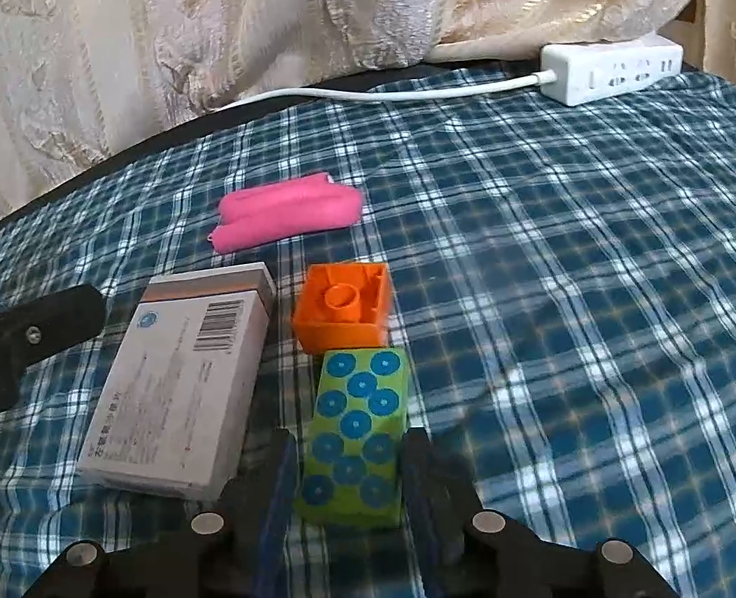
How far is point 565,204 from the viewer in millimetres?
208

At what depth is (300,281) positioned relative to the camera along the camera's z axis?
20.0 centimetres

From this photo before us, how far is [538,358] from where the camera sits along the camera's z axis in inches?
5.95

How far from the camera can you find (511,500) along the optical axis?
11.9 cm

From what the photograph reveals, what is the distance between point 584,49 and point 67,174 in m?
0.506

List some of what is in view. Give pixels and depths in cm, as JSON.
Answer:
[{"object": "pink roll", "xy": [289, 217], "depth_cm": 21.0}, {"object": "green block", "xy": [353, 437], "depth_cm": 12.7}, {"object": "orange block", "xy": [343, 313], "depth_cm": 15.1}, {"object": "box", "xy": [181, 379], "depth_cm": 14.7}]

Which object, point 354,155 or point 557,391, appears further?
point 354,155

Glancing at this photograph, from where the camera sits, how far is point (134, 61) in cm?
30.2

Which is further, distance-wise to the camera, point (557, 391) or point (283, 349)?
point (283, 349)

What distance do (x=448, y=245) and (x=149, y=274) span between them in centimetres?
16.5

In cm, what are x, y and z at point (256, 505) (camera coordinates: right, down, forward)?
(-2.5, 4.6, 8.7)

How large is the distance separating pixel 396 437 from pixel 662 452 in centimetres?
9.5

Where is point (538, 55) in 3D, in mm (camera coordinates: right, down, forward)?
(142, -203, 296)

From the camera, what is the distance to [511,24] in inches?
11.80

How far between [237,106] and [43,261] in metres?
0.222

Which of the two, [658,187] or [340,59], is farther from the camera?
[340,59]

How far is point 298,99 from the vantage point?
0.350 metres

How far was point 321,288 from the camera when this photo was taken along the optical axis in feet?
0.533
